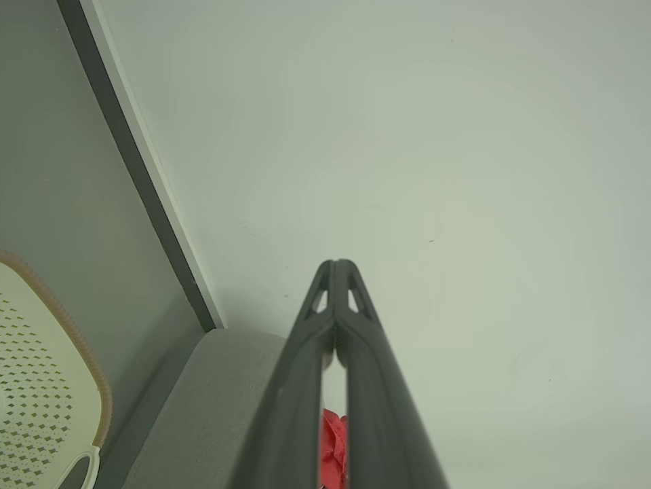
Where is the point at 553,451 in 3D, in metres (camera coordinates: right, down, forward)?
(0.667, 0.605, 0.889)

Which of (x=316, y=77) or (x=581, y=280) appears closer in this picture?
(x=316, y=77)

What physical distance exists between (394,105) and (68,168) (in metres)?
0.57

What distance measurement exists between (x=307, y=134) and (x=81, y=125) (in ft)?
1.34

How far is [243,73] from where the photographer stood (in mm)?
567

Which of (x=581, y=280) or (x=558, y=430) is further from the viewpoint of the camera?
(x=558, y=430)

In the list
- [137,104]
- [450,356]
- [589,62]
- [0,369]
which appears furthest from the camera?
[450,356]

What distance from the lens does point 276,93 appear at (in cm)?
57.7

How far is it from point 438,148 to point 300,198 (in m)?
0.28

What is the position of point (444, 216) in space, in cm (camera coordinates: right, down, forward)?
(24.0, -5.5, 65.9)

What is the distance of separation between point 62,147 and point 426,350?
2.816 feet

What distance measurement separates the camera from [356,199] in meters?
0.66

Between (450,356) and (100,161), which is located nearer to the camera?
(100,161)

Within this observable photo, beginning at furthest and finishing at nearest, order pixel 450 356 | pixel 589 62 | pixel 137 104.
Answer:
pixel 450 356
pixel 137 104
pixel 589 62

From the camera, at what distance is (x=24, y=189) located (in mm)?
492

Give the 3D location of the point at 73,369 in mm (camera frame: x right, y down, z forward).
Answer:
(-321, 160, 409)

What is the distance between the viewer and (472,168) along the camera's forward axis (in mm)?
606

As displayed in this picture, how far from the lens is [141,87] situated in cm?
59.7

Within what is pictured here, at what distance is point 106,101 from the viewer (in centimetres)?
61.2

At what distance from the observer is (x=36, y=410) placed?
0.42 metres

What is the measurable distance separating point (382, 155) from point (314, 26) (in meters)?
0.23

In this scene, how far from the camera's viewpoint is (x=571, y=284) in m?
0.68

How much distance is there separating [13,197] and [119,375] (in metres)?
0.37
